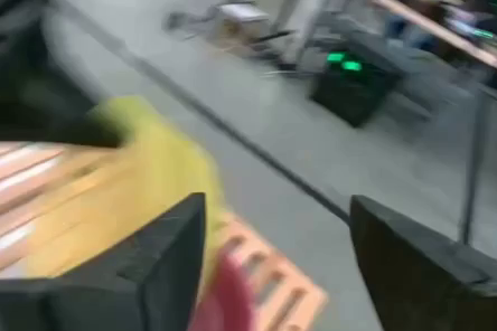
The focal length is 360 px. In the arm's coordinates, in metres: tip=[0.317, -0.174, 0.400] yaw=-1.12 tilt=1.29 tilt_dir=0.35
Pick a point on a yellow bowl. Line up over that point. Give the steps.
Yellow bowl: pixel (147, 168)
Where the gripper would land: below the picture
Offset right in the picture ≈ -0.047 m
Offset up in the picture ≈ 0.070 m
Picture right, in the arm's axes = (cos(yaw), sin(yaw)) = (cos(-1.12), sin(-1.12)) = (0.436, -0.900)
Picture up, in the arm's axes = (-sin(yaw), cos(yaw)) = (0.900, 0.436)
Move = offset right · picture right + offset up · picture up = -0.047 · (0.436, -0.900) + 0.070 · (0.900, 0.436) = (0.043, 0.073) m
Target = tip + move = (0.317, -0.174) + (0.043, 0.073) = (0.360, -0.101) m
Distance to move = √(0.043² + 0.073²) = 0.085 m
Lined up already (within 0.02 m)? 0.085 ≥ 0.02, so no
